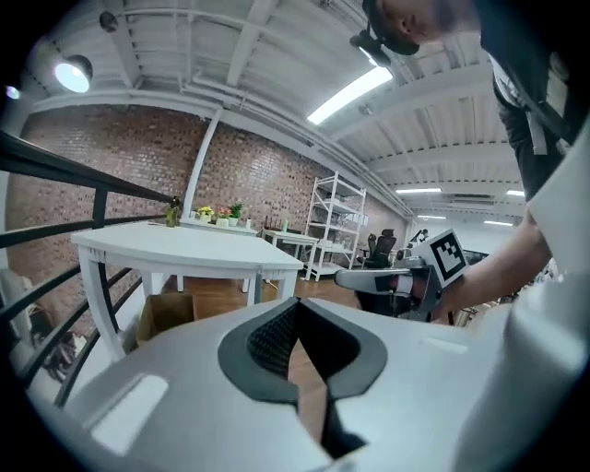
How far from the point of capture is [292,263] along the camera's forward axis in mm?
514

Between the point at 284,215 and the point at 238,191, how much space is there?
3.076 ft

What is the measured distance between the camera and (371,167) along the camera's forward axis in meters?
3.117

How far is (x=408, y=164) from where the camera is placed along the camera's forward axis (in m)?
2.415

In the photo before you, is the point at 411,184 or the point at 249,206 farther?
the point at 411,184

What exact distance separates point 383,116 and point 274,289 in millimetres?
2969

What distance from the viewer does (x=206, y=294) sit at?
127.7cm

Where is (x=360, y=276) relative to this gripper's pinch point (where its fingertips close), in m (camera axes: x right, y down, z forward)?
(0.081, 0.005, 0.066)

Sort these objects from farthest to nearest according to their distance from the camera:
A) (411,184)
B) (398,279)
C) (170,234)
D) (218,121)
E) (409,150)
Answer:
(411,184)
(409,150)
(218,121)
(170,234)
(398,279)

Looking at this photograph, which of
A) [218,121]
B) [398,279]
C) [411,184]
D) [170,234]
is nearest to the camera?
[398,279]

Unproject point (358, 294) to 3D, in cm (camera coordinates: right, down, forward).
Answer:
(9.9, 9.7, 20.1)

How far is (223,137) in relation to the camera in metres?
1.844

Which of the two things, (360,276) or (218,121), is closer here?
(360,276)

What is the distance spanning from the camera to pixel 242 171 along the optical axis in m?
2.110

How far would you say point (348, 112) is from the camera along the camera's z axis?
179.8cm

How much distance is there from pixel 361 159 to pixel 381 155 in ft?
1.684

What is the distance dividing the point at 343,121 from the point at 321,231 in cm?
227.5

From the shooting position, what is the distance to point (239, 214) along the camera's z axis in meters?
1.544

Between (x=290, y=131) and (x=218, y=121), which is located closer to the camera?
(x=218, y=121)

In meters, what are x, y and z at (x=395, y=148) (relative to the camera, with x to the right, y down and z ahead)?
(2.193, -1.885, 2.412)

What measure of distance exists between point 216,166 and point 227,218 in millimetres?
1139

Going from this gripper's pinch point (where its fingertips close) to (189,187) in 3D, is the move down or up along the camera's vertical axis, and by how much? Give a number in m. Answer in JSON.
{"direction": "up", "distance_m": 0.700}

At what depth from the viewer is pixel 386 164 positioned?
281.8 centimetres

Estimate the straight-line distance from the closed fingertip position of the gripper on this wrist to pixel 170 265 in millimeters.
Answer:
450

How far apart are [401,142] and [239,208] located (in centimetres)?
329.1

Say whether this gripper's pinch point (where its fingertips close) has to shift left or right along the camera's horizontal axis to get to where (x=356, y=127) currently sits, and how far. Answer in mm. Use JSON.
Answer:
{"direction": "right", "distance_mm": 995}

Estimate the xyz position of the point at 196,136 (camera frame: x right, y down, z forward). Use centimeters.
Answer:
(-153.8, -150.9, 162.8)
